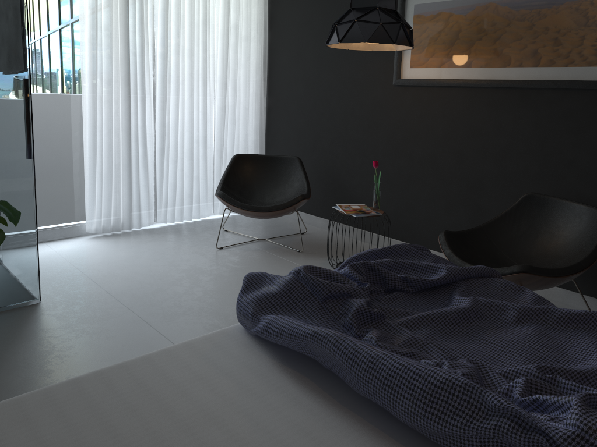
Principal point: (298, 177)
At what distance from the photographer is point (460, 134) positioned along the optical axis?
3668 mm

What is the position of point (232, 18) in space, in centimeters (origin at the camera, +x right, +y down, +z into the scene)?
(-62, -151, 488)

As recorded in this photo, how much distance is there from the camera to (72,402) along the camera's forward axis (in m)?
1.34

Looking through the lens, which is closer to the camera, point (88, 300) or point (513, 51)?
point (88, 300)

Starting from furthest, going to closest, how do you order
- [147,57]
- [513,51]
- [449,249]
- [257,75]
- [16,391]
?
[257,75], [147,57], [513,51], [449,249], [16,391]

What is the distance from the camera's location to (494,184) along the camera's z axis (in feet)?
11.5

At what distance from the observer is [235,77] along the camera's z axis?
4.93m

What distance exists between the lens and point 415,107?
3926 millimetres

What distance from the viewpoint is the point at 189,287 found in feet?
10.7

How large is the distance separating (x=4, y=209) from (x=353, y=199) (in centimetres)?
278

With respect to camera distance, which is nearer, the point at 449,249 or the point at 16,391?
the point at 16,391

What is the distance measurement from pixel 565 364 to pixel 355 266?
2.34 feet

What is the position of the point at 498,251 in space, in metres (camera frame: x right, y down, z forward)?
(1.21, 0.45, 3.12)

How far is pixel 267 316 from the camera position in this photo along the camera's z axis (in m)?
1.62

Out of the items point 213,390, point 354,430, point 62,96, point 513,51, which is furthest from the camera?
point 62,96

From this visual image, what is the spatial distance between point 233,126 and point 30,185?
239 cm

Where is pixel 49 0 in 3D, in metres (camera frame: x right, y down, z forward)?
(-1.88, -1.35, 3.90)

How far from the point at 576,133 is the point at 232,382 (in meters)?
2.62

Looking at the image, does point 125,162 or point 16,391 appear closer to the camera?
point 16,391

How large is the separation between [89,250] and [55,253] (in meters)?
0.24

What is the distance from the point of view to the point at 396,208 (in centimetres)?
414

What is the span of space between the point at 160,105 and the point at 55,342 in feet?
8.06

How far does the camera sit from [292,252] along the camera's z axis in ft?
13.3
